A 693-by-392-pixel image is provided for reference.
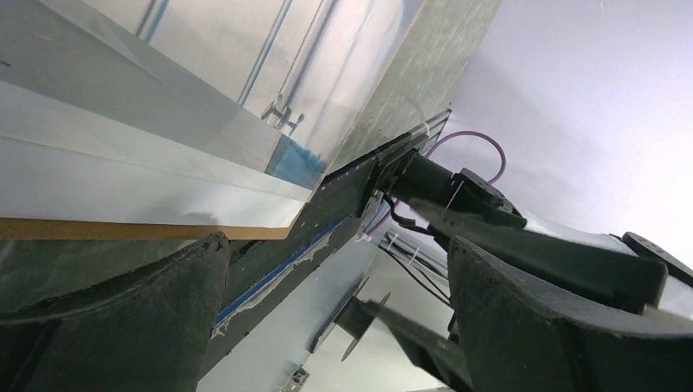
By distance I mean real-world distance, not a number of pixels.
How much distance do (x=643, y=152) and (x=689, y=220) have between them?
0.438ft

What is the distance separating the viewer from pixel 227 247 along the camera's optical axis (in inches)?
5.80

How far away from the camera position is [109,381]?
0.253 feet

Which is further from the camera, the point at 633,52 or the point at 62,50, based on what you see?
the point at 633,52

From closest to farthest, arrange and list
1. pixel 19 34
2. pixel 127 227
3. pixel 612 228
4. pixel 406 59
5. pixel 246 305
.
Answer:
1. pixel 19 34
2. pixel 127 227
3. pixel 246 305
4. pixel 406 59
5. pixel 612 228

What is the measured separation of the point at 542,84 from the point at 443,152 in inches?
8.14

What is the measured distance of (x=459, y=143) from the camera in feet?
2.32

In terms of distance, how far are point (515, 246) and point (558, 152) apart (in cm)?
54.1

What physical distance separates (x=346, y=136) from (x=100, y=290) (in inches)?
6.79

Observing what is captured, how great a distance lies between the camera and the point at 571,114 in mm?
609

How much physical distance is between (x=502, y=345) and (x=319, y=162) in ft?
0.50

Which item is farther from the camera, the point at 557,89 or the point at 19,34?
the point at 557,89

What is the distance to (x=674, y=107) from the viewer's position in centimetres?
55.0

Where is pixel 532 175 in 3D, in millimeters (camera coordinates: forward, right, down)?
(664, 336, -37)

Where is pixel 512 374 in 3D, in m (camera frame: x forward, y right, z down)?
(0.086, 0.039, 0.042)

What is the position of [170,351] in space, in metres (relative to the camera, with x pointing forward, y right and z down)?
(0.101, -0.048, 0.042)

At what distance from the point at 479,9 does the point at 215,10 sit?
430mm

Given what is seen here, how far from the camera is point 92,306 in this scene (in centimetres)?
7.5

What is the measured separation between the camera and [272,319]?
13.14 inches

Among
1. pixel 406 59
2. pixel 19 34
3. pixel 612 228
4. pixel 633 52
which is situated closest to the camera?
pixel 19 34

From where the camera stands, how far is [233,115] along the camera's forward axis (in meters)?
0.13

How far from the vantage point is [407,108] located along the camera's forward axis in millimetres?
373

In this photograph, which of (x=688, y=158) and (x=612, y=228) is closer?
(x=688, y=158)
